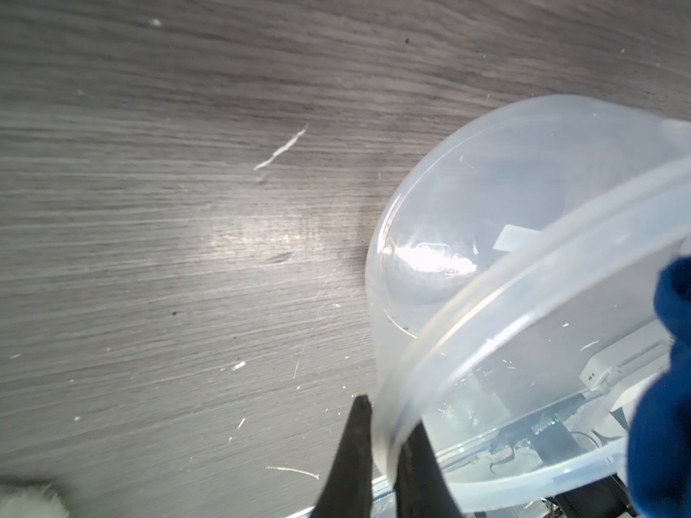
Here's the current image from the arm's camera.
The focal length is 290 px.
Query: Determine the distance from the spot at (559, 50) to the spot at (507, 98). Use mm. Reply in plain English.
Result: Straight line: 28 millimeters.
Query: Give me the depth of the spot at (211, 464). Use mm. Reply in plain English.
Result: Depth: 217 millimeters.
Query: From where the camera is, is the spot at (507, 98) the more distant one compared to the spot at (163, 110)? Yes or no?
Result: Yes
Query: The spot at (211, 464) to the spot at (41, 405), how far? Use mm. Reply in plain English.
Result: 111 millimeters
